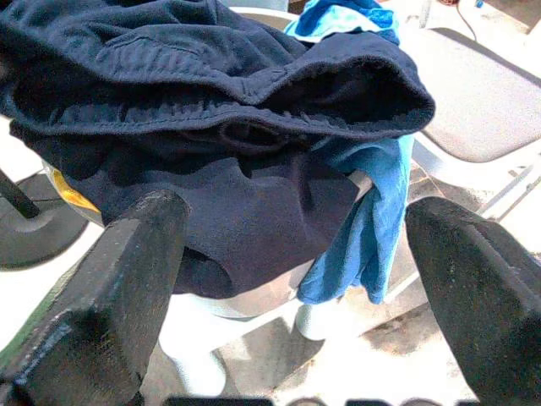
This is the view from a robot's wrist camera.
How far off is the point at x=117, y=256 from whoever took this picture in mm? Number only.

66

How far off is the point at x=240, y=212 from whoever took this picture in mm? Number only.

176

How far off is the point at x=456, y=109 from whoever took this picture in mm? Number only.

553

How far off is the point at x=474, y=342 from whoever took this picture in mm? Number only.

72

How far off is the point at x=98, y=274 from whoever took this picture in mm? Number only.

62

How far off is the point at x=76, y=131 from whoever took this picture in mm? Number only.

173

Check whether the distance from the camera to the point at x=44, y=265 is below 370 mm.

nope

